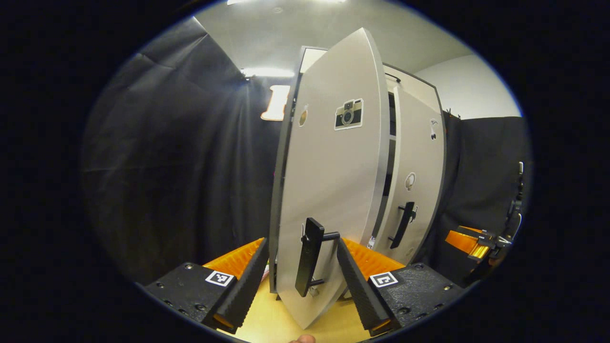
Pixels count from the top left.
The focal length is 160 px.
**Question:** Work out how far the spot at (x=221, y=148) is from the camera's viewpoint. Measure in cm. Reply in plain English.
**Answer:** Somewhere near 68.7 centimeters.

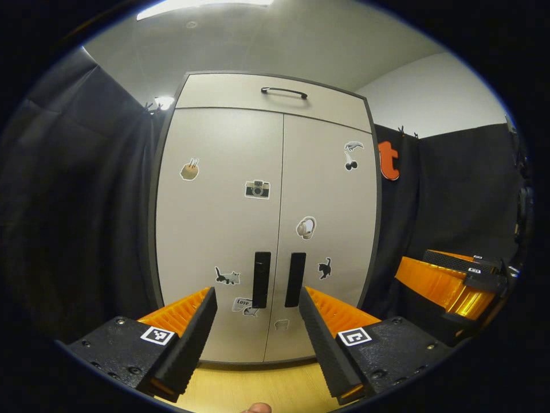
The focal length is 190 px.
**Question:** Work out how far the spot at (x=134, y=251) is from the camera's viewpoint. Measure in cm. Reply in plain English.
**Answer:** Somewhere near 64.1 centimeters.

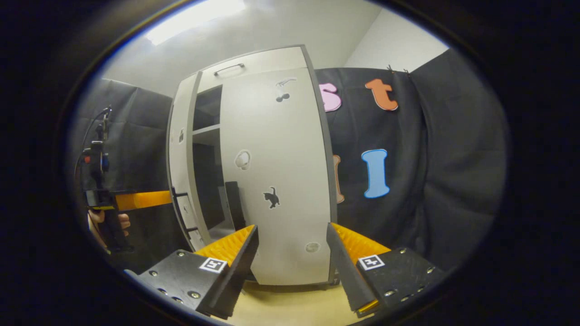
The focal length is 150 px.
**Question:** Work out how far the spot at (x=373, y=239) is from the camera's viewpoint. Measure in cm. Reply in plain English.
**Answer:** Somewhere near 71.9 centimeters.

